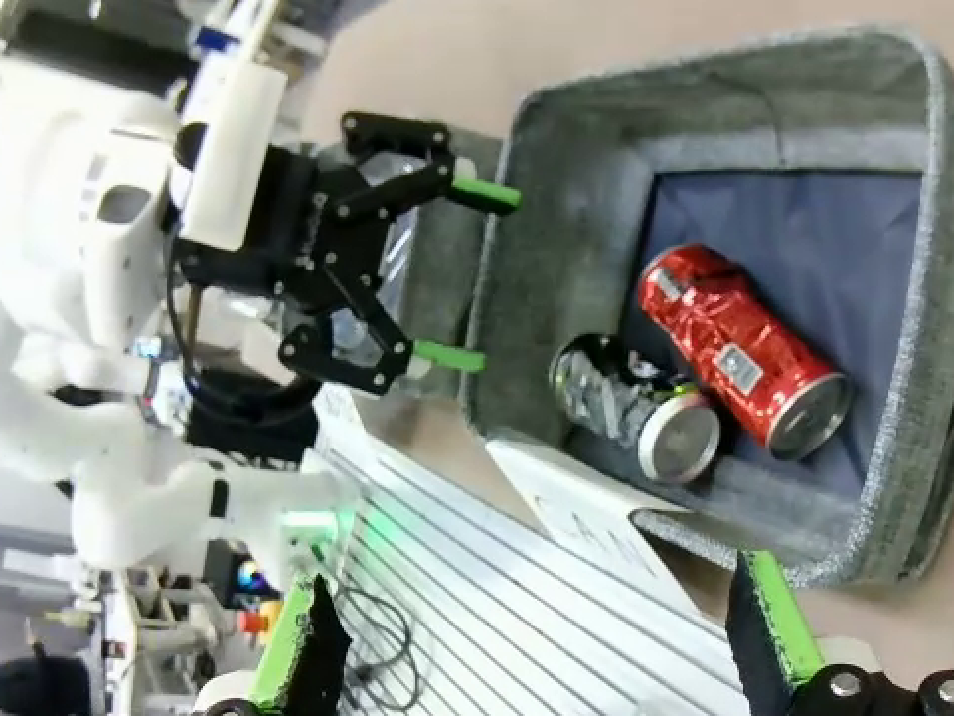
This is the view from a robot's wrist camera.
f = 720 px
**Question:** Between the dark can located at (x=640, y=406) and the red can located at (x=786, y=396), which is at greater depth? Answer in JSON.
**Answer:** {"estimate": "dark can"}

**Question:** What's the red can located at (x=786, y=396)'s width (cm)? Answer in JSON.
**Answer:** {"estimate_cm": 4.7}

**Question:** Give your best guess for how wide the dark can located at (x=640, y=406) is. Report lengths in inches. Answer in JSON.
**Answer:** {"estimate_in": 1.9}

